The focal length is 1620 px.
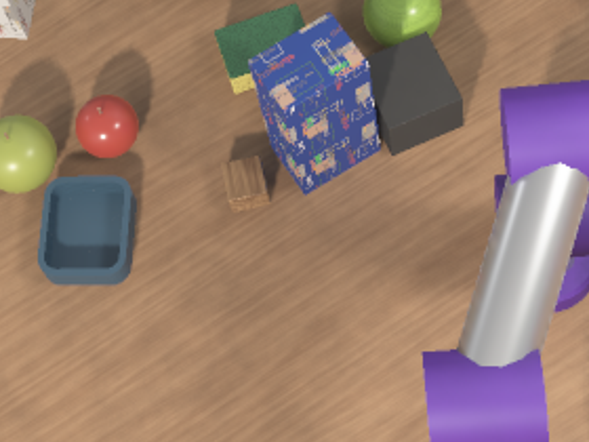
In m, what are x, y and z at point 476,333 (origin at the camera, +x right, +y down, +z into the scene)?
(0.129, 0.080, 1.170)

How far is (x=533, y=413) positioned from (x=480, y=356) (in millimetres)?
54

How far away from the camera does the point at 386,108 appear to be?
1538 mm

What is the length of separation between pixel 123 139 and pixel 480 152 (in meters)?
0.35

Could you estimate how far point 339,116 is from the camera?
147.9 centimetres

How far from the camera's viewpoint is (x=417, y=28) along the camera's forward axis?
1576 millimetres

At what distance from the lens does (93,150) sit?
1582 millimetres

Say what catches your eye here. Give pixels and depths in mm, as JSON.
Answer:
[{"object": "box", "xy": [413, 93], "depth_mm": 1541}]

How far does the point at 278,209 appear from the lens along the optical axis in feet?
5.17

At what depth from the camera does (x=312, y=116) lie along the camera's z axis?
4.752ft

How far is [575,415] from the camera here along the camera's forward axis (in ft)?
4.81

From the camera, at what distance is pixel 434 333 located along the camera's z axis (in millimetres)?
1510

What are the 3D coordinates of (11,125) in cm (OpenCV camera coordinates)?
(-27.6, -9.3, 156.4)
